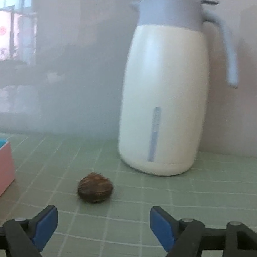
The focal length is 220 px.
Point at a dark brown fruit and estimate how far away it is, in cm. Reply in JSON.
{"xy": [95, 191], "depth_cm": 24.9}
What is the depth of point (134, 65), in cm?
28.1
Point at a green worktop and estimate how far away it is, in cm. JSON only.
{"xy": [227, 193], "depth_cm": 28.0}
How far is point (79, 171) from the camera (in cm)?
32.0
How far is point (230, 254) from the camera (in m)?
0.06
